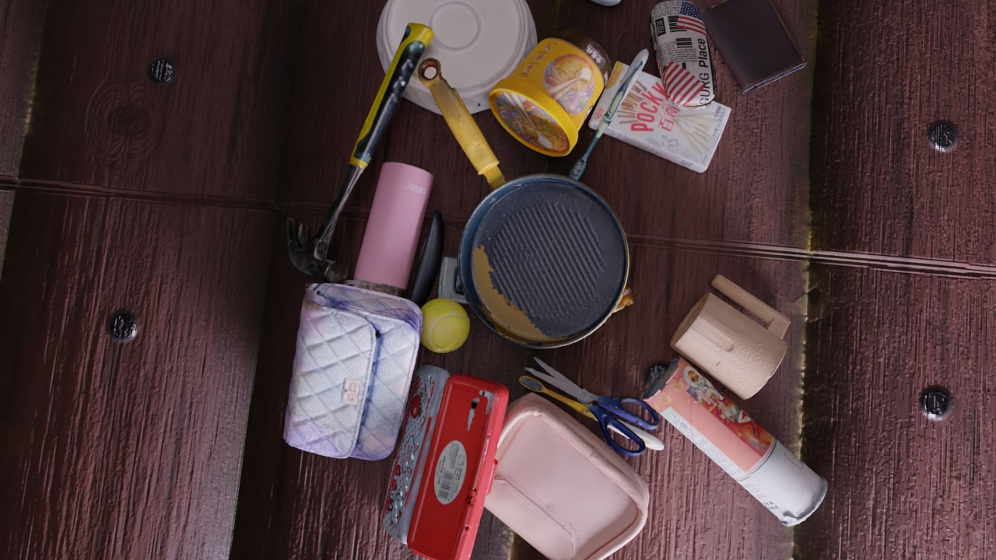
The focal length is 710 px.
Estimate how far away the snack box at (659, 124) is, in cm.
89.3
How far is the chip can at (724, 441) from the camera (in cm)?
82.7
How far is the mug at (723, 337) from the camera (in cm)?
84.2
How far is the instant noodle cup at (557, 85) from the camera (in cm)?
85.7
